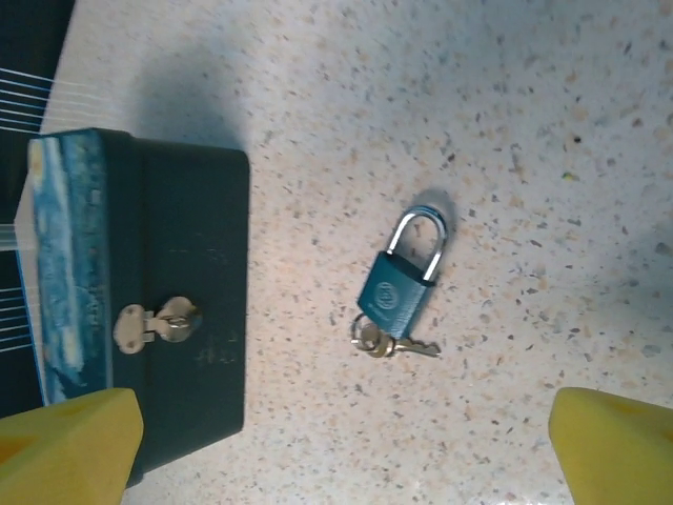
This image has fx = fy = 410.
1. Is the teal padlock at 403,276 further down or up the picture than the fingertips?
up
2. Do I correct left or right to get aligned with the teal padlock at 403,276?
right
